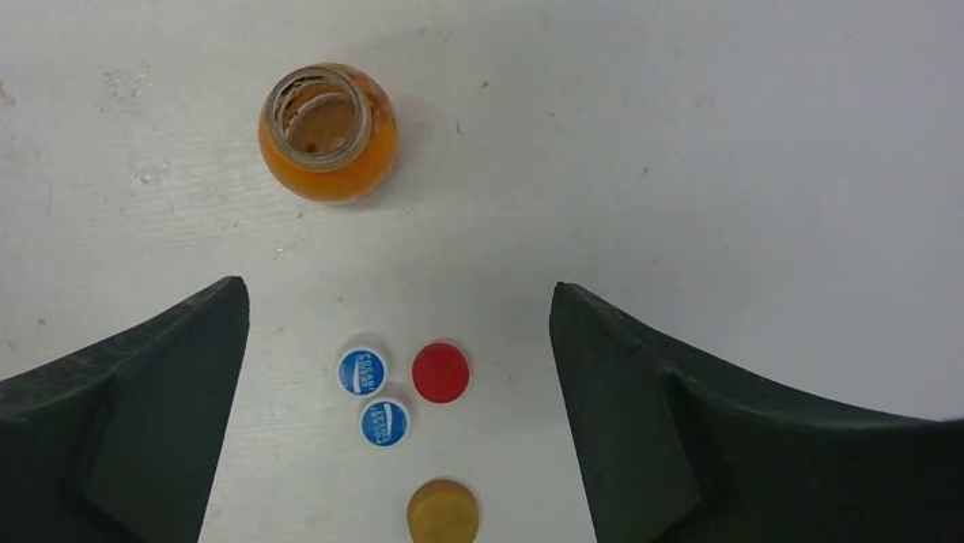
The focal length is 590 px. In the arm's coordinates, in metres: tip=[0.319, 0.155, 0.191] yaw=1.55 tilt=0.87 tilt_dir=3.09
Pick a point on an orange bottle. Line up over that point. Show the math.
Orange bottle: at (326, 131)
Going straight down, the gripper lands at: (388, 247)
Gap right in the picture ≈ -0.024 m
Gap up in the picture ≈ 0.050 m
Picture right, in the arm's axes = (cos(yaw), sin(yaw)) = (cos(1.55), sin(1.55)) = (0.021, 1.000)
Picture up, in the arm's axes = (-sin(yaw), cos(yaw)) = (-1.000, 0.021)
Move = gap right · picture right + gap up · picture up = -0.024 · (0.021, 1.000) + 0.050 · (-1.000, 0.021) = (-0.051, -0.023) m
Goal = tip + move = (0.319, 0.155) + (-0.051, -0.023) = (0.268, 0.132) m
Length of the move = √((-0.051)² + (-0.023)²) = 0.056 m
Lined up to begin with (within 0.02 m)? 0.056 ≥ 0.02, so no
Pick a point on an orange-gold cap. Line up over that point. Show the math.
Orange-gold cap: at (443, 505)
Going straight down, the gripper lands at: (388, 247)
Gap right in the picture ≈ 0.032 m
Gap up in the picture ≈ -0.144 m
Picture right, in the arm's axes = (cos(yaw), sin(yaw)) = (cos(1.55), sin(1.55)) = (0.021, 1.000)
Picture up, in the arm's axes = (-sin(yaw), cos(yaw)) = (-1.000, 0.021)
Move = gap right · picture right + gap up · picture up = 0.032 · (0.021, 1.000) + (-0.144) · (-1.000, 0.021) = (0.145, 0.029) m
Goal = tip + move = (0.319, 0.155) + (0.145, 0.029) = (0.464, 0.184) m
Length of the move = √(0.145² + 0.029²) = 0.148 m
Lined up to begin with (within 0.02 m)? 0.148 ≥ 0.02, so no
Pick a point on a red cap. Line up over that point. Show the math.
Red cap: at (439, 362)
Going straight down, the gripper lands at: (388, 247)
Gap right in the picture ≈ 0.029 m
Gap up in the picture ≈ -0.064 m
Picture right, in the arm's axes = (cos(yaw), sin(yaw)) = (cos(1.55), sin(1.55)) = (0.021, 1.000)
Picture up, in the arm's axes = (-sin(yaw), cos(yaw)) = (-1.000, 0.021)
Move = gap right · picture right + gap up · picture up = 0.029 · (0.021, 1.000) + (-0.064) · (-1.000, 0.021) = (0.065, 0.028) m
Goal = tip + move = (0.319, 0.155) + (0.065, 0.028) = (0.384, 0.183) m
Length of the move = √(0.065² + 0.028²) = 0.071 m
Lined up to begin with (within 0.02 m)? 0.071 ≥ 0.02, so no
